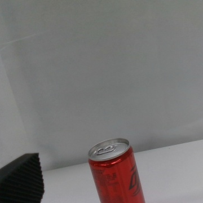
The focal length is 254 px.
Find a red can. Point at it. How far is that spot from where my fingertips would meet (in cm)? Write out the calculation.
Where the fingertips would meet: pixel (151, 171), depth ~ 11.9 cm
Red can: pixel (115, 174), depth ~ 29.5 cm
Ahead = object depth - fingertip depth = 29.5 - 11.9 = 17.6 cm
Right of the fingertips ~ -3.0 cm
Down from the fingertips ~ 5.1 cm
Total distance = sqrt(ahead**2 + right**2 + down**2) = sqrt(17.6**2 + (-3.0)**2 + 5.1**2) = 18.6 cm
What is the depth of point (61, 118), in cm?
60.4
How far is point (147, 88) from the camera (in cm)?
59.5
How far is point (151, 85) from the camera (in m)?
0.59
